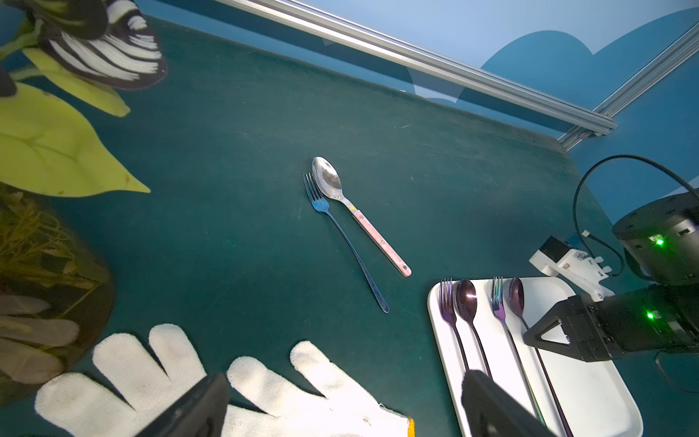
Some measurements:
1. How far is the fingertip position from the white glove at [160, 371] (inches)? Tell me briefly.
Around 8.3 in, I'd say.
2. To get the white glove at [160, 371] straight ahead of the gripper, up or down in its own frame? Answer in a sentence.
It's down in the gripper's frame.
